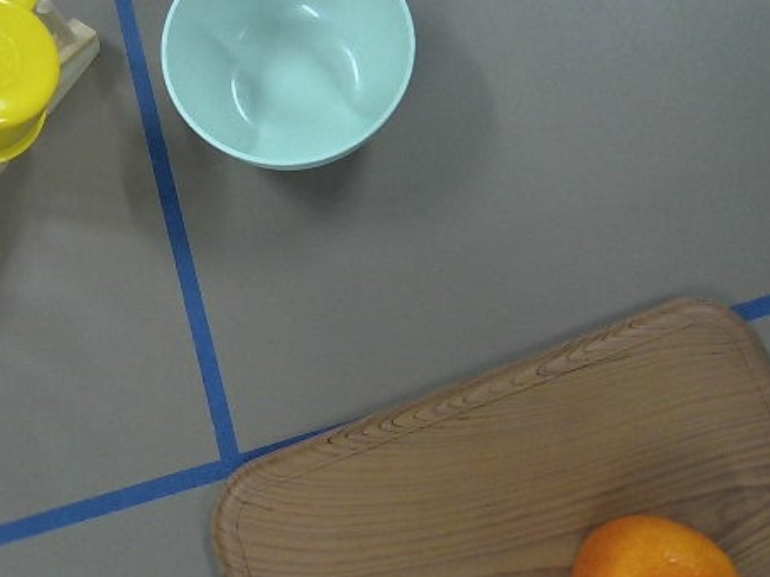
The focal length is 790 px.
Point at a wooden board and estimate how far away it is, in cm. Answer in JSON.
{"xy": [460, 498], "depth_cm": 39.7}
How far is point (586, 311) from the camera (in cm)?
43.2
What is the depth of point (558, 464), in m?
0.401
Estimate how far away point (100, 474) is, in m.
0.416
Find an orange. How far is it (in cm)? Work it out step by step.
Position in the image: (640, 562)
Opposite edges: (574, 561), (732, 561)
Apparent span = 732 − 574 = 158 px
Real span ≈ 6.8 cm
Depth = focal length × real span / apparent span = 790 × 6.8 / 158 = 34.0 cm
